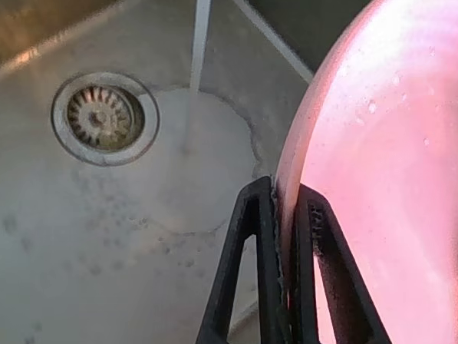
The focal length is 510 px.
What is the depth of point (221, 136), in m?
0.585
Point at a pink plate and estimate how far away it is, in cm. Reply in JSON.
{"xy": [446, 145], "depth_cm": 19.8}
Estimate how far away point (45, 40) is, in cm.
56.8
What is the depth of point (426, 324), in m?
0.192
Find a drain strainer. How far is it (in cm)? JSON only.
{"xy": [105, 110], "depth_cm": 56.6}
